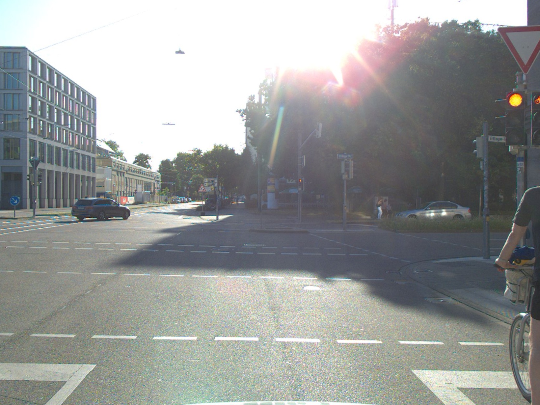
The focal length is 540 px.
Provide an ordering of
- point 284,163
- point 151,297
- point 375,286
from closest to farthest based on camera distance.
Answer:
point 151,297
point 375,286
point 284,163

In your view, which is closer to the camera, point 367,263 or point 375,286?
point 375,286

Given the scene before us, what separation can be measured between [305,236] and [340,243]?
10.3 feet

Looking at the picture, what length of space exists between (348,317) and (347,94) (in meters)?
38.0

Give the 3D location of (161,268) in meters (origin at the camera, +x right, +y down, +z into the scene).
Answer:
(-2.48, 1.43, 12.42)

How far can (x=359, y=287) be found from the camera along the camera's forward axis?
1034 cm

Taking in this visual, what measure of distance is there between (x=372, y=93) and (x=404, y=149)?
5563 millimetres

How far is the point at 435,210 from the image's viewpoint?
109 feet

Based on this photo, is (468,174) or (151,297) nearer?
(151,297)

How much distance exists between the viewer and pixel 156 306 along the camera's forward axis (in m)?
7.96

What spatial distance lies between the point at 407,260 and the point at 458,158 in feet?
101

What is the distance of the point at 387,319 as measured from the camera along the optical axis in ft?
24.7

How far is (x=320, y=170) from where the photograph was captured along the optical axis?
155 feet

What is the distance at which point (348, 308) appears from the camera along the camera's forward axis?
8168 millimetres

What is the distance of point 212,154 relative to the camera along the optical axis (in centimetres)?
7819

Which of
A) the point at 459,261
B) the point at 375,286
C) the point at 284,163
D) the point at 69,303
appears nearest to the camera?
the point at 69,303

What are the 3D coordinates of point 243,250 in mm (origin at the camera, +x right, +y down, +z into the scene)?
(-809, 1430, 16923)

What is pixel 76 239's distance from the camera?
19350 millimetres

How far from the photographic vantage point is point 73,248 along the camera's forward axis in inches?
637

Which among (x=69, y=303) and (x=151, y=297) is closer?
(x=69, y=303)

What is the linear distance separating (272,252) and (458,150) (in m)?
31.0

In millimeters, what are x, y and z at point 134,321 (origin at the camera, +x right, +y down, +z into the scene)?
(-1771, 1484, 7091)

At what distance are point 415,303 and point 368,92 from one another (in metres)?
38.0
